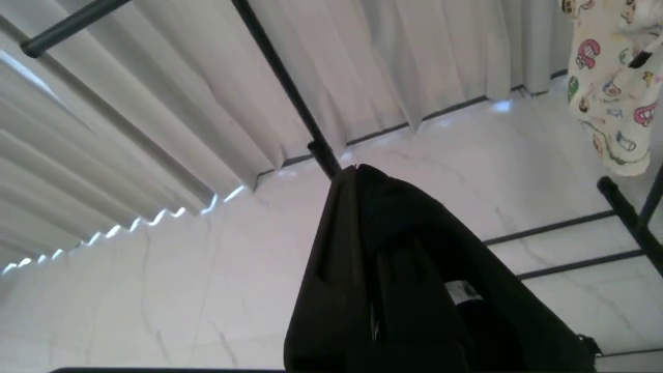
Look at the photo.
The scene depth at the surface at (x=182, y=76) is one hundred forty-four centimetres.
The camera sees the surface at (x=87, y=354) at a depth of one hundred sixty-three centimetres.
Measured point to point, the surface at (x=182, y=76) and the surface at (x=162, y=202) are eighty-six centimetres apart.
Of the surface at (x=532, y=155) and the surface at (x=265, y=146), the one with the larger depth is the surface at (x=265, y=146).
Of the surface at (x=221, y=34) and the surface at (x=162, y=202), the lower depth value goes to the surface at (x=221, y=34).
Looking through the camera, the surface at (x=332, y=144) is about one hundred seventy centimetres away.
The distance from the surface at (x=532, y=155) to the surface at (x=265, y=146) is one hundred twenty-three centimetres.
